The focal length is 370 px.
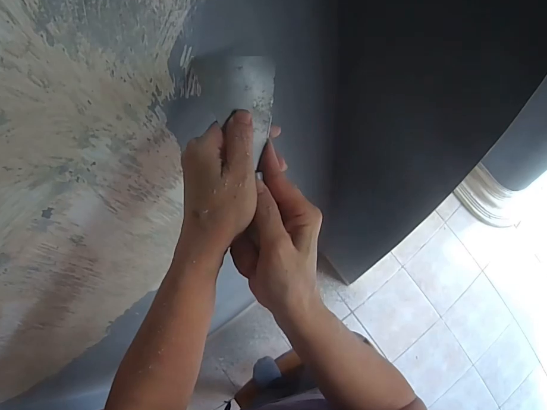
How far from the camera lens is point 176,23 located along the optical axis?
8.75 inches

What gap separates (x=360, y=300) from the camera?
1.530 meters

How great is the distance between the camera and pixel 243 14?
0.259m

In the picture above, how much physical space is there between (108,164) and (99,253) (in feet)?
0.491

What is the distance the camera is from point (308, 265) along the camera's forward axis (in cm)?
27.2

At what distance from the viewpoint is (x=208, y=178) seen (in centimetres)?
25.5

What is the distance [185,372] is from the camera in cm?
28.7

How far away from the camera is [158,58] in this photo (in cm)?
23.6

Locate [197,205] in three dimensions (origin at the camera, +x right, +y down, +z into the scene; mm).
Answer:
(-54, 0, 257)

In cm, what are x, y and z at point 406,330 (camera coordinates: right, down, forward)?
(61.7, 54.0, 148.5)

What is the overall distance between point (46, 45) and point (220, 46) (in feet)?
0.465

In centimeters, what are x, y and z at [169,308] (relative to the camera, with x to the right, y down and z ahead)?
(-7.8, 8.2, 26.8)

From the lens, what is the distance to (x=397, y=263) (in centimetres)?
155.8

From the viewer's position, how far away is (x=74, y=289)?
40.0 cm

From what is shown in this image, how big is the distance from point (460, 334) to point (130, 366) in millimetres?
1597
